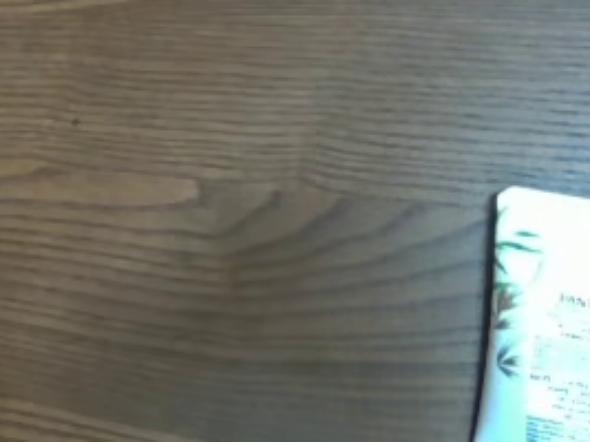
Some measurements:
Find the depth of point <175, 376>. In inches, please. 13.3
How much is the distance from point <255, 332> to point <204, 387>? In inches, please. 1.4
Check: point <102, 85> nearer than 30 in to camera? yes
In this picture, how far from the camera is point <257, 204>? In inches, please. 13.3
